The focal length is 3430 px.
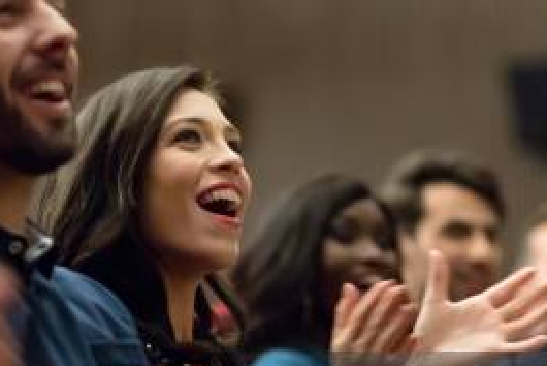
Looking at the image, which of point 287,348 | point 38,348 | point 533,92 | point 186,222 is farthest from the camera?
point 533,92

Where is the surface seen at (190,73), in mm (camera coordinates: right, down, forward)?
(-96, -127, 3992)

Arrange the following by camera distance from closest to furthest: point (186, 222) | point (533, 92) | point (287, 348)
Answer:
point (186, 222)
point (287, 348)
point (533, 92)

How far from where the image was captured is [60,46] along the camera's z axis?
10.6ft

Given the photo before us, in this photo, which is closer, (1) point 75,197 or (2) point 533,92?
(1) point 75,197

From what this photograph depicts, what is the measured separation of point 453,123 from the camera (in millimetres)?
10301

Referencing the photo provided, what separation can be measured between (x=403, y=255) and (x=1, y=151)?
78.4 inches

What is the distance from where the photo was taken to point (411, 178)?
6.12 meters

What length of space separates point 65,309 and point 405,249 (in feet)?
7.71

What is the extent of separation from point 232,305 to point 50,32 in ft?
3.38

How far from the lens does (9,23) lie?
3.25m

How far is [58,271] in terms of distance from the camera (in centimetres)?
342

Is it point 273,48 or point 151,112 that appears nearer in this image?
point 151,112

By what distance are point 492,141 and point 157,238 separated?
645cm

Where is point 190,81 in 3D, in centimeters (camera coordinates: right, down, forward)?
(-10, -12, 400)

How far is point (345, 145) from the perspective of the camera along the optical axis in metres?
10.5

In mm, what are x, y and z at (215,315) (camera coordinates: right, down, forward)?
(-70, 160, 4143)

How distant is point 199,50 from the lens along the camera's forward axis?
10.8 meters

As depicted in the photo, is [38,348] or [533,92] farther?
[533,92]

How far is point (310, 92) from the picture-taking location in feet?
34.7

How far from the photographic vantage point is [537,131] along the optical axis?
9.97 meters

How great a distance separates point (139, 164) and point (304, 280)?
0.84 meters

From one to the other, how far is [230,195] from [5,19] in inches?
26.1
